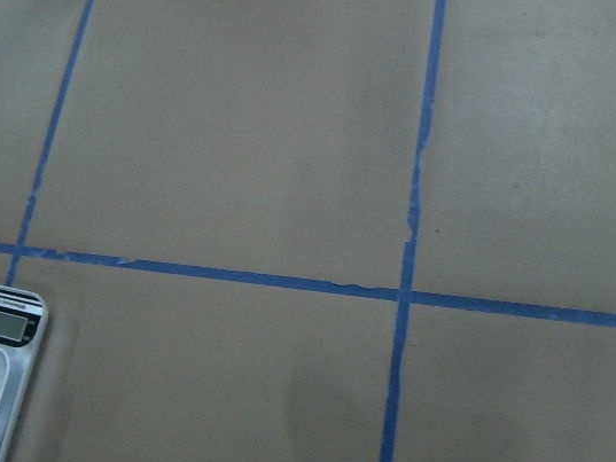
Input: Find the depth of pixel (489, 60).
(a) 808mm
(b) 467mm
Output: (b) 467mm
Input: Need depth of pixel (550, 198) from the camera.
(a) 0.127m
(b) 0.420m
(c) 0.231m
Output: (b) 0.420m
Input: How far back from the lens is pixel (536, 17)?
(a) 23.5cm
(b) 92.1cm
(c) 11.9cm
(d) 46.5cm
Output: (d) 46.5cm
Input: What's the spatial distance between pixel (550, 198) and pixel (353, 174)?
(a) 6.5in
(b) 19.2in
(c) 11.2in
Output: (a) 6.5in
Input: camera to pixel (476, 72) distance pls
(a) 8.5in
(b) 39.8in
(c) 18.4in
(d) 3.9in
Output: (c) 18.4in
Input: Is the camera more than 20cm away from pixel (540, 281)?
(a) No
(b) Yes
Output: (b) Yes
